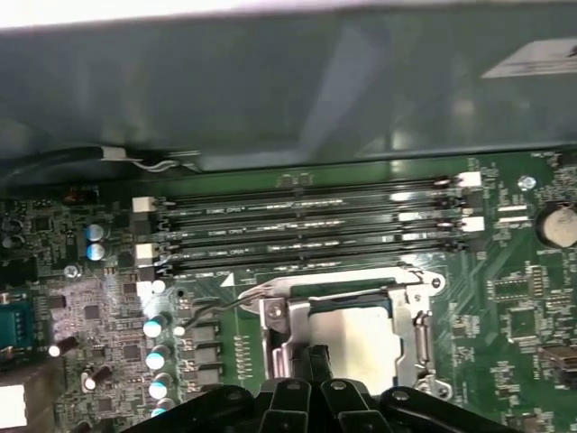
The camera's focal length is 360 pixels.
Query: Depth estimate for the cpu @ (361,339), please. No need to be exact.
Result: About 0.17 m from the camera.
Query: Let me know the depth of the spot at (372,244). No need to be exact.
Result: The spot at (372,244) sits about 0.18 m away.
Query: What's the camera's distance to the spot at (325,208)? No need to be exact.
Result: About 0.18 m.
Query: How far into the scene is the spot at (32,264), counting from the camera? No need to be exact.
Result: Around 0.17 m.
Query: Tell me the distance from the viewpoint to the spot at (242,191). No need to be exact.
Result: Depth: 0.17 m.
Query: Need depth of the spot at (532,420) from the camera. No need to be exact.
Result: It's 0.18 m away.
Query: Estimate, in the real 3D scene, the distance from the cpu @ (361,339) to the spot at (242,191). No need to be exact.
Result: About 0.09 m apart.
